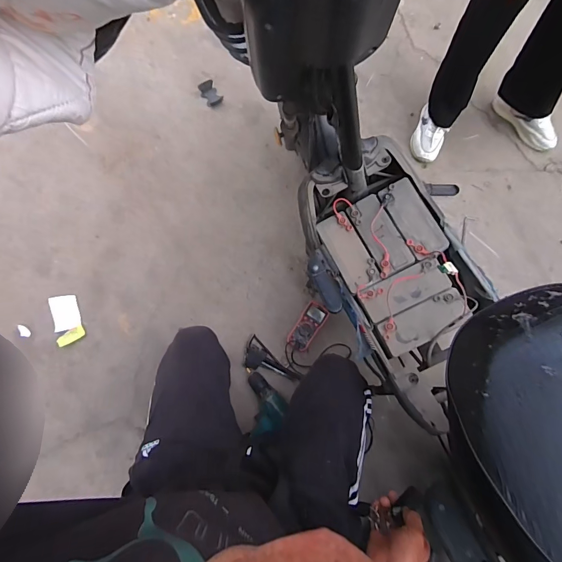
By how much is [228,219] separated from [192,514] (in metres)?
0.848

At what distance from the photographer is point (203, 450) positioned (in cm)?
60.1

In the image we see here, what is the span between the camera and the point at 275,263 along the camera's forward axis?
106.6cm

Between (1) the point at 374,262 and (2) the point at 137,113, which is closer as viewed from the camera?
(1) the point at 374,262

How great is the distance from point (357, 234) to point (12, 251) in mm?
982

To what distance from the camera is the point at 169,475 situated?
583mm

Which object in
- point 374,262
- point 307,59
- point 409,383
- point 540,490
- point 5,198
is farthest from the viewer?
point 5,198

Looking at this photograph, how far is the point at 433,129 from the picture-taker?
110.9cm

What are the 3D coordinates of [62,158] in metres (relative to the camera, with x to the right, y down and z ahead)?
(-0.706, -0.395, 1.149)

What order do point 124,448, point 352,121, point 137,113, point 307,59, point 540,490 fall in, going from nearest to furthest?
1. point 540,490
2. point 307,59
3. point 352,121
4. point 124,448
5. point 137,113

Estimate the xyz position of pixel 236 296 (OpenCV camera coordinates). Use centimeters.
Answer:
(-12.9, 4.4, 103.3)

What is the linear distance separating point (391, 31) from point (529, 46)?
1.607 ft

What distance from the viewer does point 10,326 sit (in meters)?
0.974

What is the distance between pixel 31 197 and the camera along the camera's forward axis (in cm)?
109.0

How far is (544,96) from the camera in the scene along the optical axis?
1.078 metres

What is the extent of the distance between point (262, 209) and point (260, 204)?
0.018m

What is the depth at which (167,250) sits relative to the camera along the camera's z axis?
104.8 cm

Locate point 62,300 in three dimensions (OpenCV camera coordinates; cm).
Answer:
(-60.9, 5.4, 99.3)

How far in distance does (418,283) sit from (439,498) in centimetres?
46.2

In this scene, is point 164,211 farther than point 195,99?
No

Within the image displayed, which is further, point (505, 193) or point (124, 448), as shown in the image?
point (505, 193)

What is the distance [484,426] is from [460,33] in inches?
40.48

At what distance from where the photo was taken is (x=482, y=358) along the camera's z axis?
0.348 metres
